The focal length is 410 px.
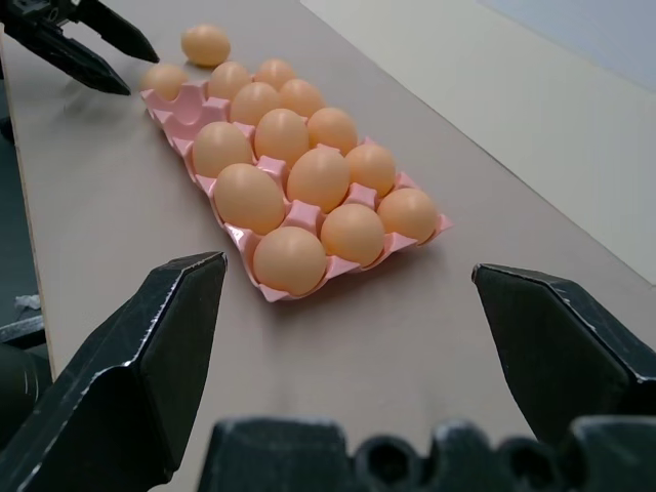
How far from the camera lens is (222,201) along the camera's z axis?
9.49 inches

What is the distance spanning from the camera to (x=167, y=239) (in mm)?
264

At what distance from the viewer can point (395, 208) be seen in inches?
10.31

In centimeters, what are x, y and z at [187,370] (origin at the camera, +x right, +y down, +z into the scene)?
(-2.4, 2.3, 7.2)

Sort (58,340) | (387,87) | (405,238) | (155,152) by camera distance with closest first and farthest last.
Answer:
(58,340)
(405,238)
(155,152)
(387,87)

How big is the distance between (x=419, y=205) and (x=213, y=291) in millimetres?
192

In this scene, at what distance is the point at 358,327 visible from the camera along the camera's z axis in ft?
0.761

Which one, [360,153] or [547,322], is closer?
[547,322]

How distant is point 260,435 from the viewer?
0.157 ft

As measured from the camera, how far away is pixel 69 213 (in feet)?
0.875

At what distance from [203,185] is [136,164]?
3.61 inches

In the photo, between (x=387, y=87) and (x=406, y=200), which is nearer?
(x=406, y=200)

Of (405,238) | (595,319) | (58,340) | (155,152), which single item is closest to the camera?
(595,319)

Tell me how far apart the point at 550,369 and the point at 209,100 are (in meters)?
0.316

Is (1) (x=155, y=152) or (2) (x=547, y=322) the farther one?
(1) (x=155, y=152)

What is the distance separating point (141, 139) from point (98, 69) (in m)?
0.067

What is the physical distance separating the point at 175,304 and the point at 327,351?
16.0 cm

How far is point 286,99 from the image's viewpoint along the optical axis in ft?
1.085

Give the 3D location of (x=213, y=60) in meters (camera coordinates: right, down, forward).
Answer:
(-0.115, -0.194, 0.427)

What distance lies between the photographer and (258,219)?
24.3 centimetres

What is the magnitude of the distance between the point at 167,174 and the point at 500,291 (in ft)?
0.916

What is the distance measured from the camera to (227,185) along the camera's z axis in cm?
24.3

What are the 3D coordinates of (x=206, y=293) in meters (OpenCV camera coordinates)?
(-0.025, 0.010, 0.087)
